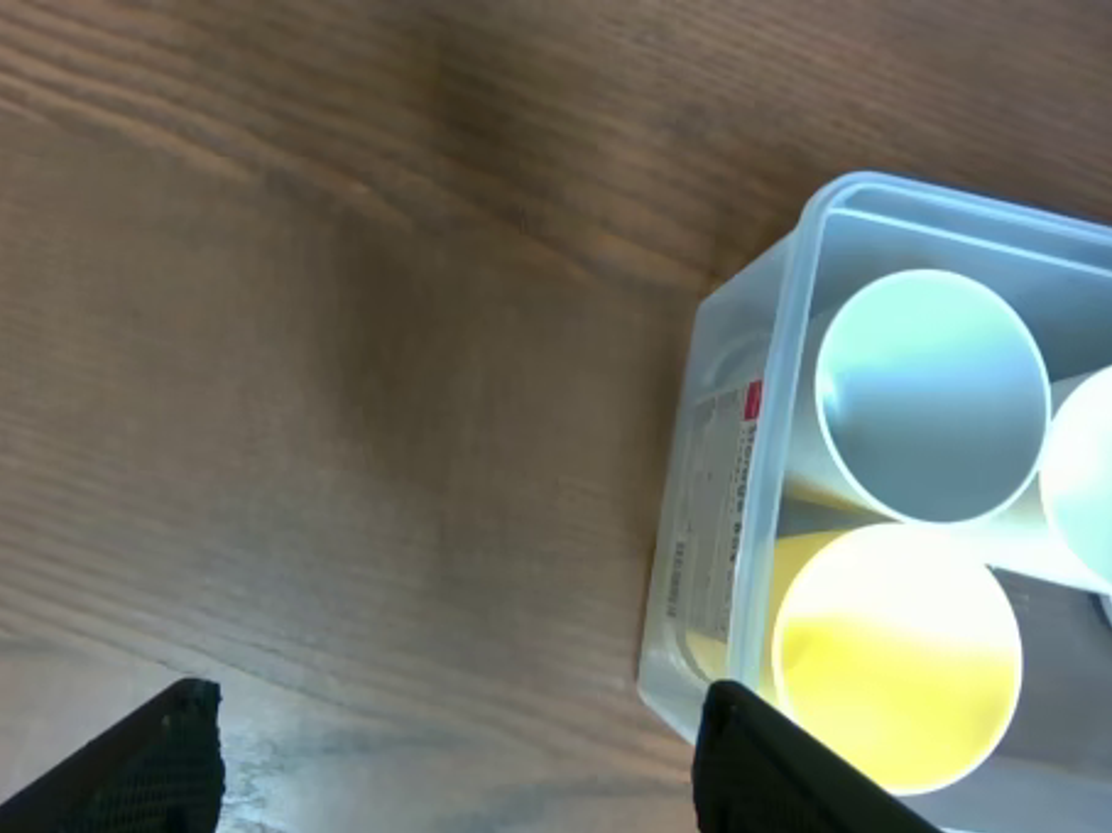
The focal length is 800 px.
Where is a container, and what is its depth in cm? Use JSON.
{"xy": [1091, 804], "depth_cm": 32.2}
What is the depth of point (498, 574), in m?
0.300
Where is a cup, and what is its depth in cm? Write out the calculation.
Pixel: (922, 400)
Edge pixels: (900, 520), (949, 273)
Apparent size = sqrt((949 - 900)^2 + (520 - 273)^2) = 252 px
Physical size: about 7.4 cm
Depth = focal length * physical size / apparent size = 800 * 7.4 / 252 = 23.5 cm
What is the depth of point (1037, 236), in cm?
22.9
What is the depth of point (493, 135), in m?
0.312
